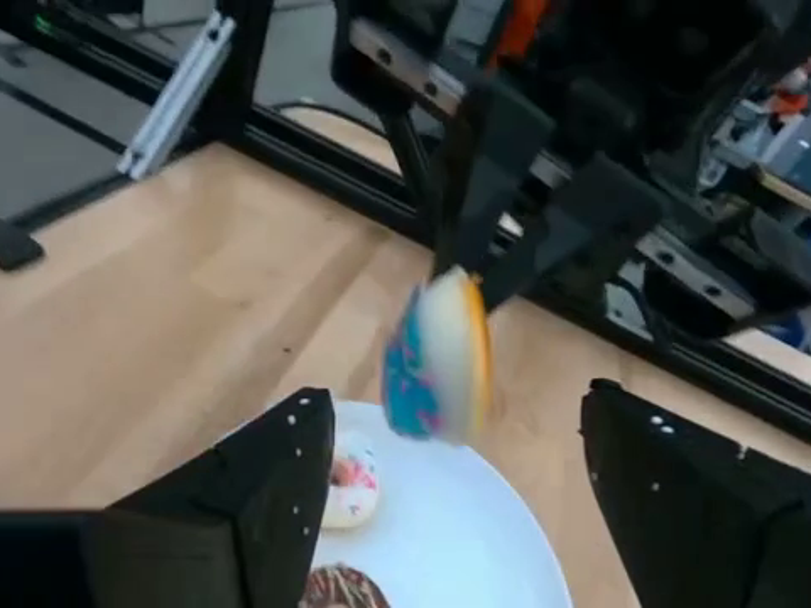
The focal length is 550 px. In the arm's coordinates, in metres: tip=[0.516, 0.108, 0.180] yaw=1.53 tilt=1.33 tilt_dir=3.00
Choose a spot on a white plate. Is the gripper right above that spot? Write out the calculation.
White plate: pixel (453, 549)
Spot straight below the gripper: below the image
Gap right in the image ≈ 0.079 m
Gap up in the image ≈ 0.076 m
Image right, in the arm's axes = (cos(yaw), sin(yaw)) = (cos(1.53), sin(1.53)) = (0.041, 0.999)
Image up, in the arm's axes = (-sin(yaw), cos(yaw)) = (-0.999, 0.041)
Move = gap right · image right + gap up · image up = 0.079 · (0.041, 0.999) + 0.076 · (-0.999, 0.041) = (-0.073, 0.082) m
Target = tip + move = (0.516, 0.108) + (-0.073, 0.082) = (0.443, 0.190) m
Length of the move = √((-0.073)² + 0.082²) = 0.110 m
Lined up (within 0.02 m)? 0.110 ≥ 0.02, so no
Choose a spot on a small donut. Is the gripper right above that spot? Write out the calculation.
Small donut: pixel (355, 483)
Spot straight below the gripper: below the image
Gap right in the image ≈ 0.019 m
Gap up in the image ≈ 0.088 m
Image right, in the arm's axes = (cos(yaw), sin(yaw)) = (cos(1.53), sin(1.53)) = (0.041, 0.999)
Image up, in the arm's axes = (-sin(yaw), cos(yaw)) = (-0.999, 0.041)
Move = gap right · image right + gap up · image up = 0.019 · (0.041, 0.999) + 0.088 · (-0.999, 0.041) = (-0.087, 0.023) m
Target = tip + move = (0.516, 0.108) + (-0.087, 0.023) = (0.429, 0.131) m
Length of the move = √((-0.087)² + 0.023²) = 0.090 m
Lined up (within 0.02 m)? 0.090 ≥ 0.02, so no
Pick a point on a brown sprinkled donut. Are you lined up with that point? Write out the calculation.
Brown sprinkled donut: pixel (340, 585)
Spot straight below the gripper: below the image
Gap right in the image ≈ 0.017 m
Gap up in the image ≈ 0.040 m
Image right, in the arm's axes = (cos(yaw), sin(yaw)) = (cos(1.53), sin(1.53)) = (0.041, 0.999)
Image up, in the arm's axes = (-sin(yaw), cos(yaw)) = (-0.999, 0.041)
Move = gap right · image right + gap up · image up = 0.017 · (0.041, 0.999) + 0.040 · (-0.999, 0.041) = (-0.039, 0.019) m
Target = tip + move = (0.516, 0.108) + (-0.039, 0.019) = (0.477, 0.127) m
Length of the move = √((-0.039)² + 0.019²) = 0.043 m
Lined up (within 0.02 m)? 0.043 ≥ 0.02, so no
